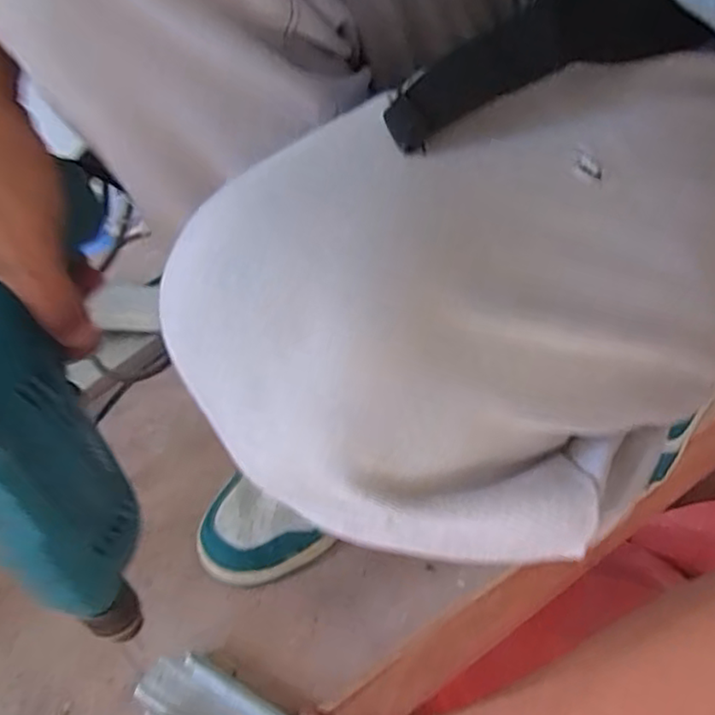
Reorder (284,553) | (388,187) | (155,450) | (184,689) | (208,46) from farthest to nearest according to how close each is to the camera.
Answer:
(155,450) > (284,553) > (184,689) > (208,46) > (388,187)

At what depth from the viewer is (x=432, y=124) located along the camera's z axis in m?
0.193

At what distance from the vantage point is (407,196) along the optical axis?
18.5 cm

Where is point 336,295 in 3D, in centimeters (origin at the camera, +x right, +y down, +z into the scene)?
(-0.5, -1.5, 17.8)

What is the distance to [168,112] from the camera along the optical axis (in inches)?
10.40

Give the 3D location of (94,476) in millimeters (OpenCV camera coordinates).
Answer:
(-125, 58, 318)

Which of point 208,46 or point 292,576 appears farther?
point 292,576

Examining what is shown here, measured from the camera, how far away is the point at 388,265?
0.584 ft

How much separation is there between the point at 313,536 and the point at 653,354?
0.365 meters

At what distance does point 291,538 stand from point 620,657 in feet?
1.062

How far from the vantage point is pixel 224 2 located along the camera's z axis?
23.7 centimetres

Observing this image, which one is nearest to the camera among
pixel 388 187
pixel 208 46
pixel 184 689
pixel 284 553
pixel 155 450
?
pixel 388 187

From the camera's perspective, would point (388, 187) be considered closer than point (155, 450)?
Yes

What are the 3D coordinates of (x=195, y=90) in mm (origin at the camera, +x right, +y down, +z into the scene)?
(-60, -97, 260)

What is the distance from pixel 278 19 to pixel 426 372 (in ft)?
0.482

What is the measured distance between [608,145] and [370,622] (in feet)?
1.322

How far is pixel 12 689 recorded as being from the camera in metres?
0.460

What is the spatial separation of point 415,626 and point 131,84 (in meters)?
0.413

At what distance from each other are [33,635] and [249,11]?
0.461 m

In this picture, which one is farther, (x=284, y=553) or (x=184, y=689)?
(x=284, y=553)

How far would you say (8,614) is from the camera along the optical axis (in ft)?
1.651

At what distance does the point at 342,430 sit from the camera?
0.181 m

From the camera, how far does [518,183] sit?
19.4cm
